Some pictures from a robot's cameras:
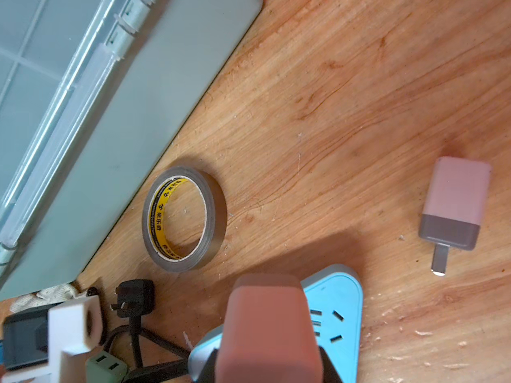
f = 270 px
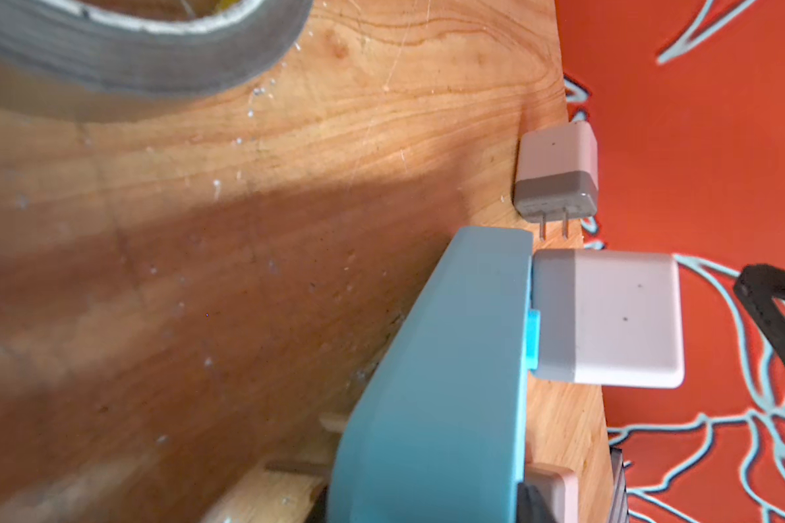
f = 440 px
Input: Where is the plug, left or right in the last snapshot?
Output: right
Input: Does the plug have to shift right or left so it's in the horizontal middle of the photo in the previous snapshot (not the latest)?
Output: left
